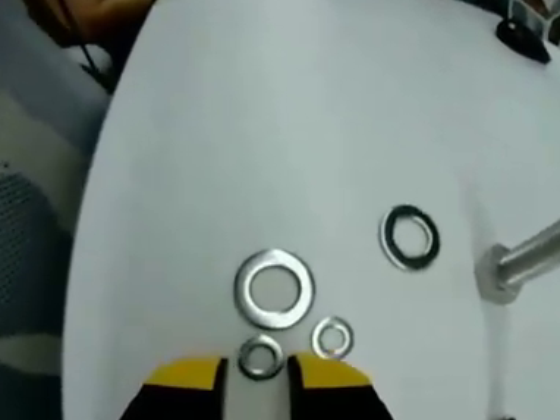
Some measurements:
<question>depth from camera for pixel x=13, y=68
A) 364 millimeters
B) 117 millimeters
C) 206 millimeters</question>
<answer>B</answer>
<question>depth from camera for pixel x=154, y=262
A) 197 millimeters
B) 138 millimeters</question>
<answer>B</answer>
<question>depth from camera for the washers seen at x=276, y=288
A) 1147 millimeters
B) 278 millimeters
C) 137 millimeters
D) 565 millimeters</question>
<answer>C</answer>
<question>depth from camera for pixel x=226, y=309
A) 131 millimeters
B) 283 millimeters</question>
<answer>A</answer>
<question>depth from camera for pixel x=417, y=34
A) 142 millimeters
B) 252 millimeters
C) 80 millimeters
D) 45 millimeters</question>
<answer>B</answer>
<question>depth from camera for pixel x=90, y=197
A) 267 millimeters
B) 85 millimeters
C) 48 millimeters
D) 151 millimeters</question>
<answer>D</answer>
